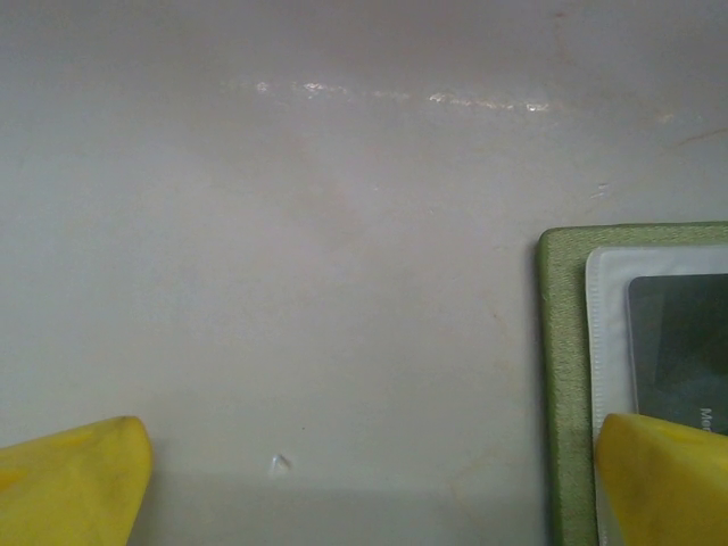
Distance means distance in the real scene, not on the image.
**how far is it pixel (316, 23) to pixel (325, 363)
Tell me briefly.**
Around 0.085 meters.

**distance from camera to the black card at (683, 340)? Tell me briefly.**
Estimated at 0.097 meters.

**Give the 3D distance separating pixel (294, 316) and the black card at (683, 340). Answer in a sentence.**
It's about 0.087 meters.

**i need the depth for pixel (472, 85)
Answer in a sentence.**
It's roughly 0.112 meters from the lens.

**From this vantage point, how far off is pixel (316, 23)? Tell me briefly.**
0.113 meters from the camera.

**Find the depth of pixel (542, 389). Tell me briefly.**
About 0.105 meters from the camera.

